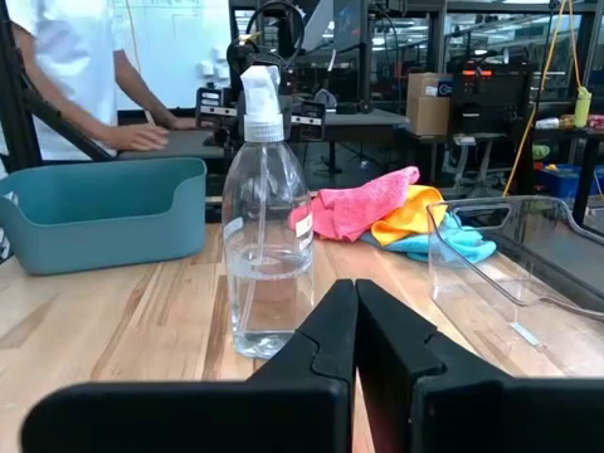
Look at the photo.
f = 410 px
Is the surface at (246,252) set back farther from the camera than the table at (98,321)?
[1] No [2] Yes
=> [1]
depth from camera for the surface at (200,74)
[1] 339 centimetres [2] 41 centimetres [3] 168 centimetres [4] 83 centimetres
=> [1]
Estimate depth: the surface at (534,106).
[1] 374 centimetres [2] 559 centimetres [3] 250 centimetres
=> [3]
